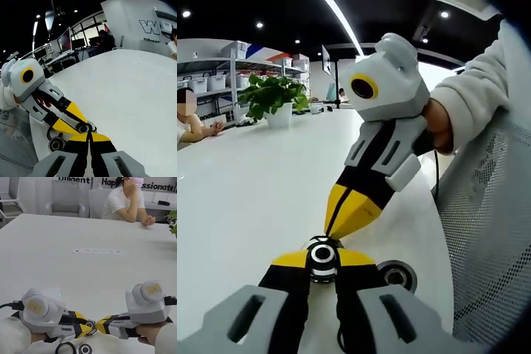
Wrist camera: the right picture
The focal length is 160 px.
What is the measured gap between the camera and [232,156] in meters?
0.363

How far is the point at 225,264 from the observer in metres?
0.100

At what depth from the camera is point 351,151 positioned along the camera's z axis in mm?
171

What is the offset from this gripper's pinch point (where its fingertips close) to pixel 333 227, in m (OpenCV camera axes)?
(-0.002, -0.017, 0.015)

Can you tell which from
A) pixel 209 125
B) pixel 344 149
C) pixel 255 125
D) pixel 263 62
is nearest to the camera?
pixel 344 149

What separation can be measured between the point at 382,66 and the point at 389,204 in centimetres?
17.5

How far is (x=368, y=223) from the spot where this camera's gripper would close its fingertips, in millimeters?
39

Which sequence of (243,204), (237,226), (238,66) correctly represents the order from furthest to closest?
(238,66), (243,204), (237,226)

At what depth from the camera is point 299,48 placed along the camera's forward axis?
355.4 centimetres

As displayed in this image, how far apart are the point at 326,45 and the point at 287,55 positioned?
143.2cm

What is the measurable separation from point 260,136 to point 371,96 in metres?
0.590

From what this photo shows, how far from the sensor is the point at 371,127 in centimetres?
16.9

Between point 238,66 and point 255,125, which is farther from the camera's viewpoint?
point 238,66

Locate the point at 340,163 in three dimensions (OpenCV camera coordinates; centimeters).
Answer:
(-2.9, -2.9, 33.4)

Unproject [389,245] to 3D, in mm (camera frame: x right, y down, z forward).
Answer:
(40, 73, 156)

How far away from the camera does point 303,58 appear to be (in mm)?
3545

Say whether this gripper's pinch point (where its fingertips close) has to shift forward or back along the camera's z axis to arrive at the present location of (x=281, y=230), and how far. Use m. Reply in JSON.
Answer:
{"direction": "forward", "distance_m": 0.046}

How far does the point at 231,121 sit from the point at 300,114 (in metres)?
1.827

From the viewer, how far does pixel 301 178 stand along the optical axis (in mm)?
270

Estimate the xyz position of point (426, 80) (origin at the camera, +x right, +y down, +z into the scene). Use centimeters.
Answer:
(277.2, -340.7, 440.0)

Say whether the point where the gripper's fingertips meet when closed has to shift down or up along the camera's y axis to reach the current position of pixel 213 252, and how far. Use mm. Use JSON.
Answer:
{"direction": "down", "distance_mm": 26}

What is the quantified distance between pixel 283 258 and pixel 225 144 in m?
0.657

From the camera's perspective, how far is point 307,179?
265 mm

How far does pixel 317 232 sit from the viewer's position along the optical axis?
0.538 feet

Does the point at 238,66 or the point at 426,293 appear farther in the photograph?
the point at 238,66

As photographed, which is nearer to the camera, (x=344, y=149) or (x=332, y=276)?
(x=332, y=276)

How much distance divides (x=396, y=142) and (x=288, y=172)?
228mm
